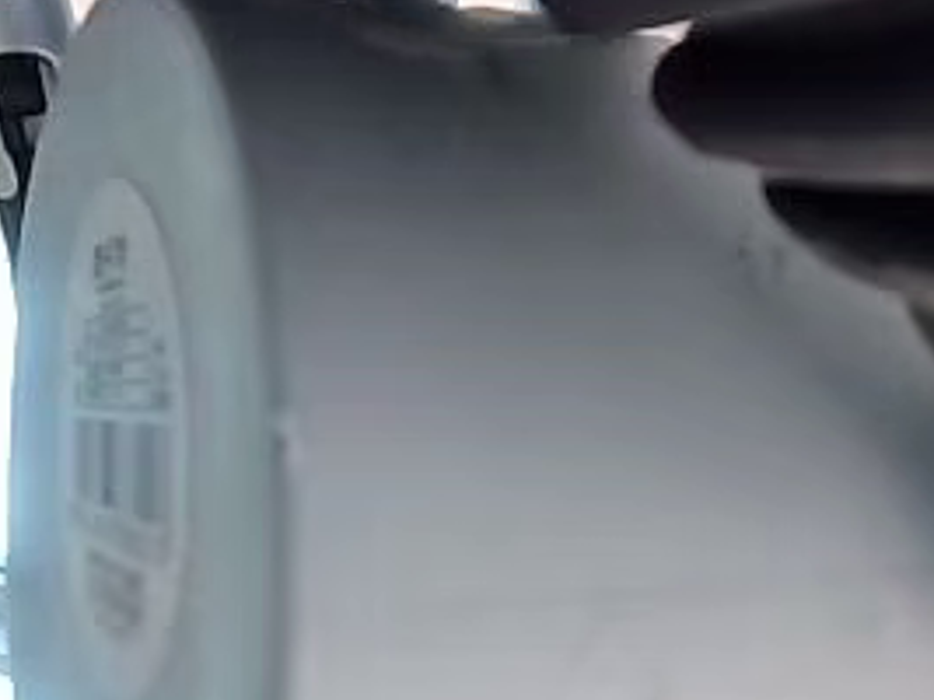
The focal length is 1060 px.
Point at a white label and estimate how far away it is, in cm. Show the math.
Position in the image: (124, 418)
Endpoints: (117, 180), (129, 697)
Apparent span = sqrt((129 - 117)**2 + (697 - 180)**2) = 517 px
Real span ~ 4.2 cm
Distance from the camera = focal length * real span / apparent span = 1060 * 4.2 / 517 = 8.6 cm
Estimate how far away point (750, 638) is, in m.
0.07
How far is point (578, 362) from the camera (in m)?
0.07
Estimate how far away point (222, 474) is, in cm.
7.1
